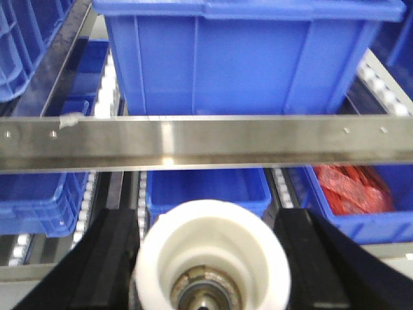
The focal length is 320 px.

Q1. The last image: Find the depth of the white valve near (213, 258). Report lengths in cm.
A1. 11.2 cm

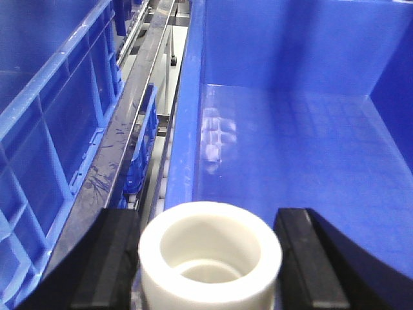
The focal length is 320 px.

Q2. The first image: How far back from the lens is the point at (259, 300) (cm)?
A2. 9.2 cm

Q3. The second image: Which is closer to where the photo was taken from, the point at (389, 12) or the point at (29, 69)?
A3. the point at (389, 12)

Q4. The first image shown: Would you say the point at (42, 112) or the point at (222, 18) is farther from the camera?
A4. the point at (42, 112)

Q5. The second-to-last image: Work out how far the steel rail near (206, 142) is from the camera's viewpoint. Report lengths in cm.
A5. 45.8 cm

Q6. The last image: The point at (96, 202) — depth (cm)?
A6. 34.4 cm

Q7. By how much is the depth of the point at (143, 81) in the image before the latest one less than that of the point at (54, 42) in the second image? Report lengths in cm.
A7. 11.1 cm

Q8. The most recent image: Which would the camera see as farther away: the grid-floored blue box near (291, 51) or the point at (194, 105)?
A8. the grid-floored blue box near (291, 51)

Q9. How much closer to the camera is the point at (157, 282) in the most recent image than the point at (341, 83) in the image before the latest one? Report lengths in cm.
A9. 37.5 cm

